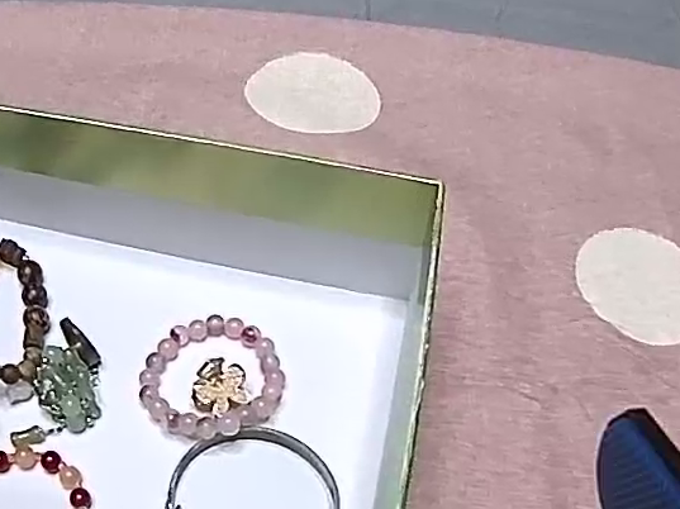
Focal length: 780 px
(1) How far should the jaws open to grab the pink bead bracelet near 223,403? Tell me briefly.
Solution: 6 cm or so.
